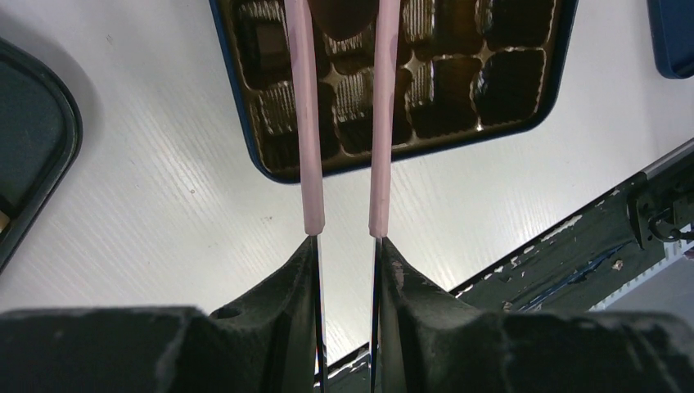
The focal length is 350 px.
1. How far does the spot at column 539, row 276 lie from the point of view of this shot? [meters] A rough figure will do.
0.34
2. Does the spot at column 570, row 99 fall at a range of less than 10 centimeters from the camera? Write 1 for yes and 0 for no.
0
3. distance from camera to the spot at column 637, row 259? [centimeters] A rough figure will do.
37
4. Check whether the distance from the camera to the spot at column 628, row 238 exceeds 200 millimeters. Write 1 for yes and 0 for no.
1
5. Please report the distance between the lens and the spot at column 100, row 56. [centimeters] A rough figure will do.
19
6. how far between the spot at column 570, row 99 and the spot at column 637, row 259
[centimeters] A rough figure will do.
20
